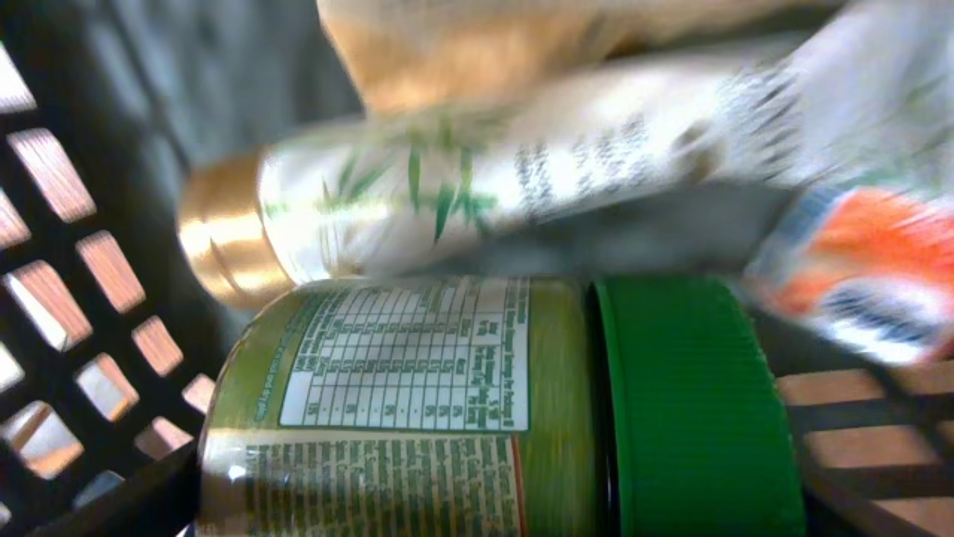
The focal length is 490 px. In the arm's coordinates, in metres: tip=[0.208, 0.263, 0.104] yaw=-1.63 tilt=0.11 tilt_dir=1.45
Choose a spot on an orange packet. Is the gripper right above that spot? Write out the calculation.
Orange packet: pixel (850, 270)
Going straight down, the gripper lands at: (504, 252)
Error right in the picture ≈ 0.106 m
Error up in the picture ≈ 0.010 m (as if seen from straight overhead; perspective puts the point's pixel below the landing spot)
Picture right, in the arm's axes = (cos(yaw), sin(yaw)) = (cos(-1.63), sin(-1.63)) = (-0.059, -0.998)
Picture up, in the arm's axes = (-sin(yaw), cos(yaw)) = (0.998, -0.059)
Move = error right × picture right + error up × picture up = 0.106 × (-0.059, -0.998) + 0.010 × (0.998, -0.059) = (0.004, -0.106) m
Goal = tip + move = (0.208, 0.263) + (0.004, -0.106) = (0.212, 0.157) m
Distance to move = √(0.004² + (-0.106)²) = 0.106 m
Lined up (within 0.02 m)? 0.106 ≥ 0.02, so no
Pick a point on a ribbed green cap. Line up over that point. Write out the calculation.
Ribbed green cap: pixel (704, 439)
Going straight down, the gripper lands at: (504, 252)
Error right in the picture ≈ 0.033 m
Error up in the picture ≈ 0.024 m (as if seen from straight overhead; perspective puts the point's pixel below the landing spot)
Picture right, in the arm's axes = (cos(yaw), sin(yaw)) = (cos(-1.63), sin(-1.63)) = (-0.059, -0.998)
Picture up, in the arm's axes = (-sin(yaw), cos(yaw)) = (0.998, -0.059)
Move = error right × picture right + error up × picture up = 0.033 × (-0.059, -0.998) + 0.024 × (0.998, -0.059) = (0.022, -0.034) m
Goal = tip + move = (0.208, 0.263) + (0.022, -0.034) = (0.230, 0.229) m
Distance to move = √(0.022² + (-0.034)²) = 0.040 m
Lined up already (within 0.02 m)? 0.040 ≥ 0.02, so no
